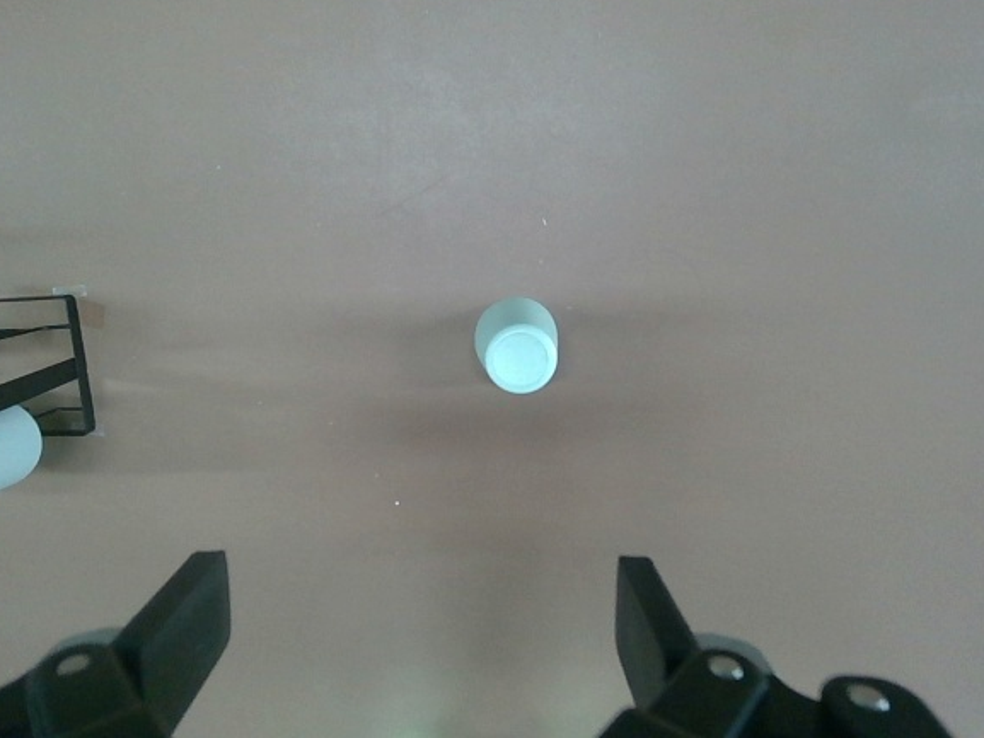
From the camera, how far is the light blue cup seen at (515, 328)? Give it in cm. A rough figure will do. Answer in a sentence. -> The depth is 52 cm.
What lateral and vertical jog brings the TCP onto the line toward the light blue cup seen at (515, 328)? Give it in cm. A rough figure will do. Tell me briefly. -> 5 cm to the right and 2 cm up, roughly.
